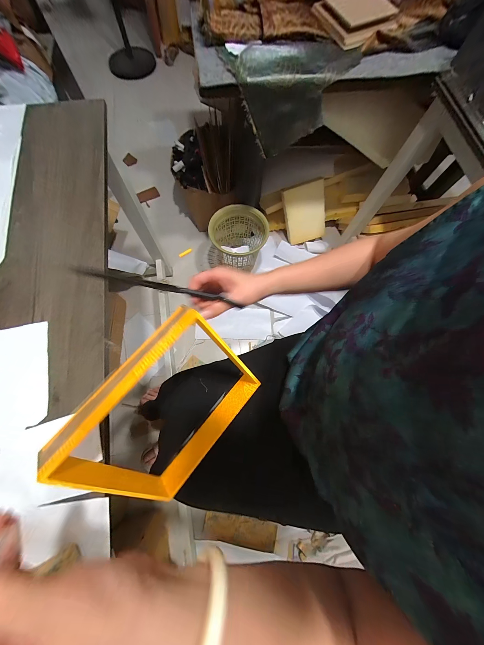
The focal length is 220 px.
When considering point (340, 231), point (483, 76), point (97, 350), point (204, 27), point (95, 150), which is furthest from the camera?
point (340, 231)

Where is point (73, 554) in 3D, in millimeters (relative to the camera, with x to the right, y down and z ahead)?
(-206, 284, 275)

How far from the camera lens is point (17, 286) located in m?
0.392

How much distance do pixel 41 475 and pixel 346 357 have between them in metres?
0.344

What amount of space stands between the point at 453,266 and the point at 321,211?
1.223m

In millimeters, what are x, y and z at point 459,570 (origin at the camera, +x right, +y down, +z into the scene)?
(131, 150, 136)

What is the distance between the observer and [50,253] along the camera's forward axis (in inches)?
16.22

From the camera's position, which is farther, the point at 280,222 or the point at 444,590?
the point at 280,222

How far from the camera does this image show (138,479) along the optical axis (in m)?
0.333

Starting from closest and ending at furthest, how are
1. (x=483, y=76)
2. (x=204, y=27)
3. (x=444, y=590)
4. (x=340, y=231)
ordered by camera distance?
(x=444, y=590), (x=483, y=76), (x=204, y=27), (x=340, y=231)

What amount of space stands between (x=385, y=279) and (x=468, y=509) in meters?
0.189

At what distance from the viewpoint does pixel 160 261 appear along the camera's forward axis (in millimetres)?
1044

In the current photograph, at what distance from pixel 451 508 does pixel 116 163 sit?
2169 mm

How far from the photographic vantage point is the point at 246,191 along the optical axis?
3.974 ft

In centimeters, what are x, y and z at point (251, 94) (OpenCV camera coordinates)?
(2.6, -63.7, 62.6)

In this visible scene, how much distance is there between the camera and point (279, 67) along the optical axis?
0.598 metres

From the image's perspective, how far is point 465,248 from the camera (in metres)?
0.186

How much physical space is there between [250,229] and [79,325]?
0.967 m

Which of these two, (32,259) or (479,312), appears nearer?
(479,312)

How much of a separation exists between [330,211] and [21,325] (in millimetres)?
1389

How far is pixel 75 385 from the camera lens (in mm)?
347

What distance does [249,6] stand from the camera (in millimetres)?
546
